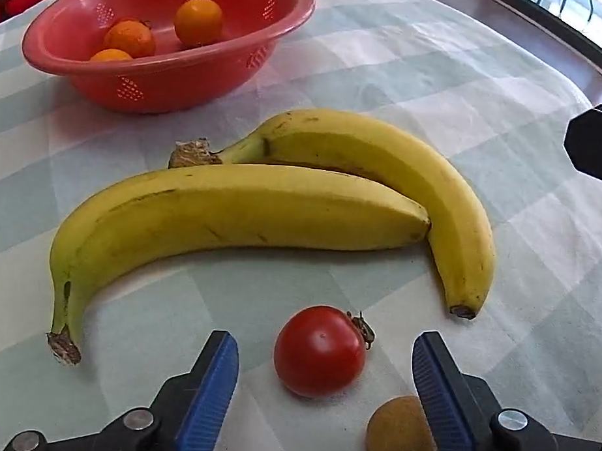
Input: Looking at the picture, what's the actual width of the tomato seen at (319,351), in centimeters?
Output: 3.2cm.
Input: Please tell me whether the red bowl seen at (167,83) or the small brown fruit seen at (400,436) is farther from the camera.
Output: The red bowl.
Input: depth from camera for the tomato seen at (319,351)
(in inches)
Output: 5.1in.
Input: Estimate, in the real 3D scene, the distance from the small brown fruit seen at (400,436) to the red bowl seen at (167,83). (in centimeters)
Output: 19.5cm.
